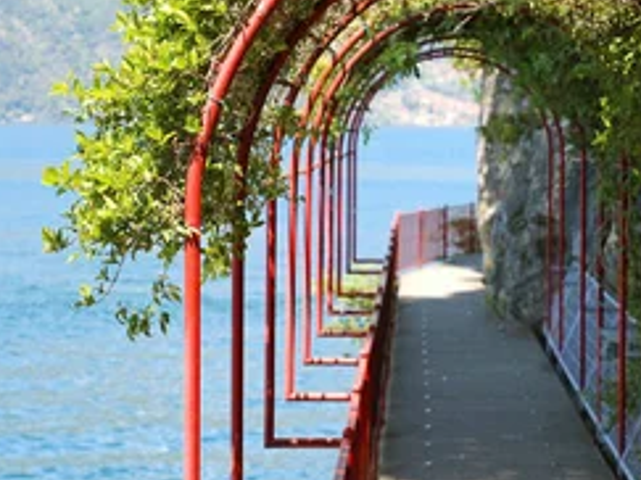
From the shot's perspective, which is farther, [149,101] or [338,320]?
[338,320]

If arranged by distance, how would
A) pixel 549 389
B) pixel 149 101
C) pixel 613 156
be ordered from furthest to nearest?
pixel 549 389
pixel 613 156
pixel 149 101

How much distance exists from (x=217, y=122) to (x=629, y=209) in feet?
15.8

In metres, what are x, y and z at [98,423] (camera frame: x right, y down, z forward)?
(-3.43, 2.85, 28.31)

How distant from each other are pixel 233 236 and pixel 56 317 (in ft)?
129

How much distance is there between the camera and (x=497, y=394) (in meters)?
16.1

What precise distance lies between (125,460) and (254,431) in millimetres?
1890

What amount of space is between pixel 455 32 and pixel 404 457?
4036 millimetres

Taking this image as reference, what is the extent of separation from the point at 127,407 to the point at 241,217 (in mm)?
23474

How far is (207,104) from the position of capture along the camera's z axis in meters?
6.38

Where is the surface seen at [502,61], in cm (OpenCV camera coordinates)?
(180, -176, 1788)

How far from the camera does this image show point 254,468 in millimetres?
21751

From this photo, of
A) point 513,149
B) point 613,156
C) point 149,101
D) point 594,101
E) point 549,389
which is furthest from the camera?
point 513,149

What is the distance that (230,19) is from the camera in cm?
647

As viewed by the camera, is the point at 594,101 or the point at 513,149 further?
the point at 513,149

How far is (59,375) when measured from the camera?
114 feet

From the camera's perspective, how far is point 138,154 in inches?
250

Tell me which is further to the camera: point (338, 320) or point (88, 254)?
point (338, 320)

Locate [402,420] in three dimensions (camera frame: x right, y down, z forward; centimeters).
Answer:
(66, 147, 1470)

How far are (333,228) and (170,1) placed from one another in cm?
1533

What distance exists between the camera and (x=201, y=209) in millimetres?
6534

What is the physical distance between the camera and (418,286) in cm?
2789

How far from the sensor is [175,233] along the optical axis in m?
6.42
